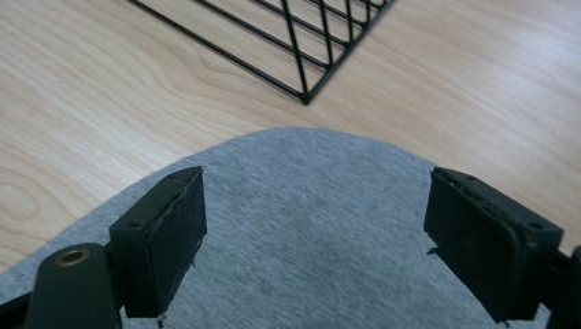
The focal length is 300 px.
the grey hat at (308, 232) z-depth (cm): 14
Euclidean the grey hat at (308, 232)–point (45, 218) (cm): 12
depth reading for point (237, 107) (cm): 18
nearer to lens (point (548, 108) / point (258, 119)): point (258, 119)
depth to point (245, 281) (cm): 13
depth of point (45, 218) (cm): 13
point (265, 161) camera distance (cm): 15
